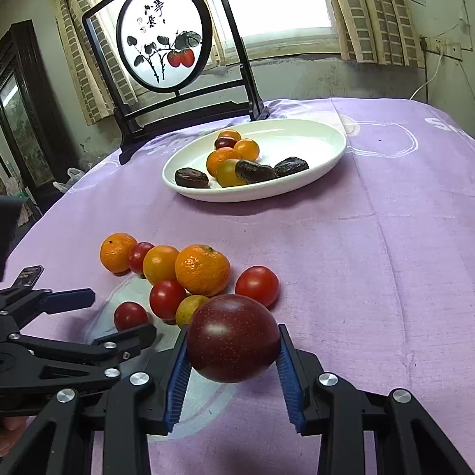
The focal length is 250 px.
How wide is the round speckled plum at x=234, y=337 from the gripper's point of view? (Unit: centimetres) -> 3.9 centimetres
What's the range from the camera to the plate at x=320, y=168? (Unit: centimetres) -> 23.2 centimetres
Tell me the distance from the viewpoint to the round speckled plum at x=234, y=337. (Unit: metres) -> 0.096 metres
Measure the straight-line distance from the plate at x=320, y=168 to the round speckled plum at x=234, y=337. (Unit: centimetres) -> 20.5 centimetres
